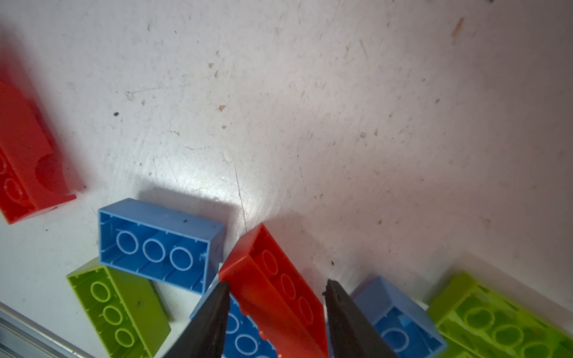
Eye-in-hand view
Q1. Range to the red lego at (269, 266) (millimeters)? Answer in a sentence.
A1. The z-distance from the camera to the red lego at (269, 266) is 105 mm.

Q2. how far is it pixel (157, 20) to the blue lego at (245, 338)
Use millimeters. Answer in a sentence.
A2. The Euclidean distance from pixel (157, 20) to the blue lego at (245, 338) measures 168 mm.

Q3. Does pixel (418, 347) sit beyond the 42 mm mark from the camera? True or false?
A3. True.

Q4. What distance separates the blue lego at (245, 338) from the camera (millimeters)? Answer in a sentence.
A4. Measured from the camera, the blue lego at (245, 338) is 114 mm away.

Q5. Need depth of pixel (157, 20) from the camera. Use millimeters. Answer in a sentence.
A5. Seen from the camera, pixel (157, 20) lies at a depth of 104 mm.

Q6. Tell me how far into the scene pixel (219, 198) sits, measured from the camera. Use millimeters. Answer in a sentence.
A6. Pixel (219, 198) has a depth from the camera of 120 mm.

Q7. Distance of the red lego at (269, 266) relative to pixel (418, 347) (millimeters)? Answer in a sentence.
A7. The actual distance between pixel (418, 347) and the red lego at (269, 266) is close to 80 mm.

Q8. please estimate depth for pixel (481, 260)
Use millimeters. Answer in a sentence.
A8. The camera sees pixel (481, 260) at a depth of 106 mm.

